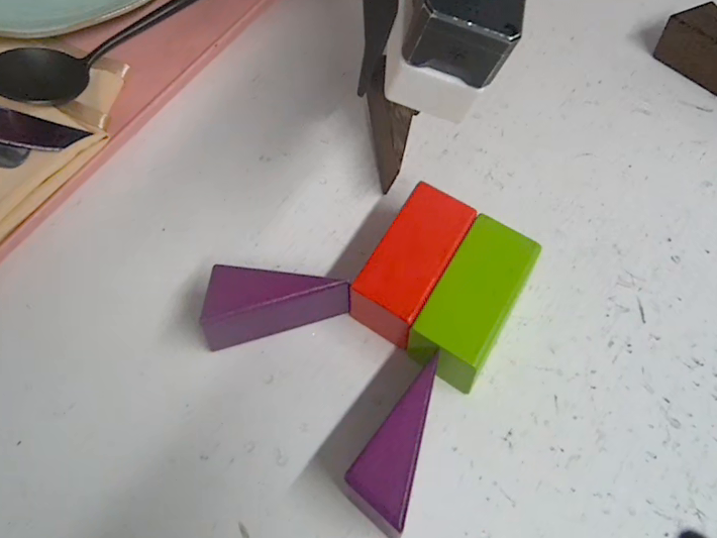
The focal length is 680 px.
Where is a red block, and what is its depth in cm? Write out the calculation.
Position in the image: (396, 283)
Opposite edges: (371, 329), (445, 193)
Apparent span = √((445 - 371)² + (329 - 193)²) = 155 px
True span ≈ 6.4 cm
Distance = focal length × true span / apparent span = 680 × 6.4 / 155 = 28.1 cm
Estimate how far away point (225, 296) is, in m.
0.282
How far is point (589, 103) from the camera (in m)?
0.365
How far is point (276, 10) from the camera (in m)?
0.414
